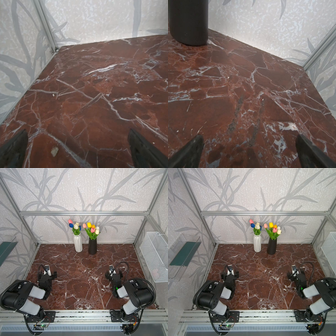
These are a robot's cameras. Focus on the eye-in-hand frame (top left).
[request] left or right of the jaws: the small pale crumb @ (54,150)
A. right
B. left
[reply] B
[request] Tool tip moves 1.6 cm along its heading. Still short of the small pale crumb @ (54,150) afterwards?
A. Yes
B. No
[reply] A
